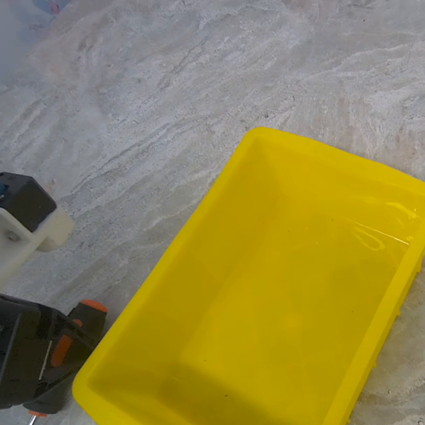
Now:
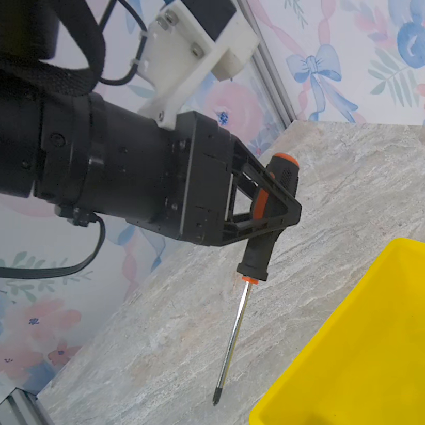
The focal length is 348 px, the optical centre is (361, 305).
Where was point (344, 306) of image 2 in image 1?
[191, 225]
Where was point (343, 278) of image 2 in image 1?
[197, 189]
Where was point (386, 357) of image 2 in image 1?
[260, 283]
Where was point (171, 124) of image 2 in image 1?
moved
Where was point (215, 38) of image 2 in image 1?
moved
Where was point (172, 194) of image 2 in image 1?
moved
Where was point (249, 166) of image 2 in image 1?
moved
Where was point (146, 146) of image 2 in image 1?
moved
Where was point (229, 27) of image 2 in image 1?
moved
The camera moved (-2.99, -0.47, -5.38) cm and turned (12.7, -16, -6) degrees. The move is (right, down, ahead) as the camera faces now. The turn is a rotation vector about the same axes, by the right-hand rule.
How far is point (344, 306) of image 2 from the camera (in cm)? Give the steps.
Match in image 1: (191, 225)
Lens distortion: small
With the camera's turn undone = (191, 225) rotated by (-12.7, 16, 6) degrees = (307, 297)
Disparity in x = 307 - 344 = -37 px
Pixels from centre = 307 - 361 = -54 px
Depth = (focal length * move right - pixels from centre * move ahead) / disparity = (348 * (-2.99) - (-54) * (-5.38)) / (-37) = (-1040.52 - 290.52) / (-37) = -1331.04 / (-37) = 36.0 cm
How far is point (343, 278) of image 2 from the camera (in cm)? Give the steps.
Match in image 1: (197, 189)
Lens distortion: small, but non-square pixels can throw off triangulation
Depth by eye ~ 48.5 cm
